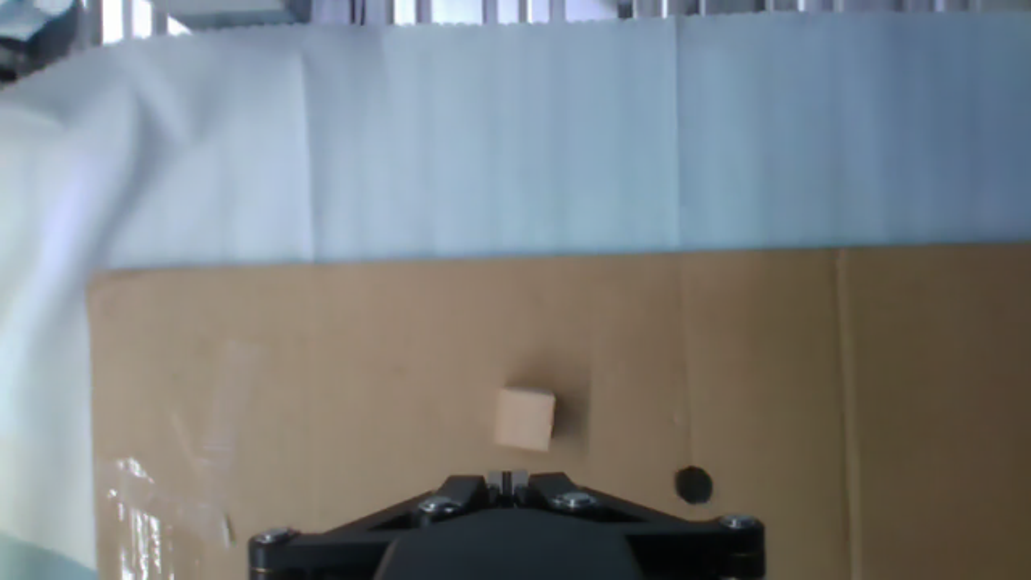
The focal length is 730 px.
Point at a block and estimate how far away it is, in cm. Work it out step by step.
Pixel: (524, 424)
Edge pixels: (521, 449), (528, 388)
Size in pixels = √((528 − 521)² + (449 − 388)²) = 61 px
Actual size ≈ 3.2 cm
Distance from the camera = focal length × actual size / size in pixels = 730 × 3.2 / 61 = 38.3 cm
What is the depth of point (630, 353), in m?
0.417
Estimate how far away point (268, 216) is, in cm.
42.9
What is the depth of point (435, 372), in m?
0.420
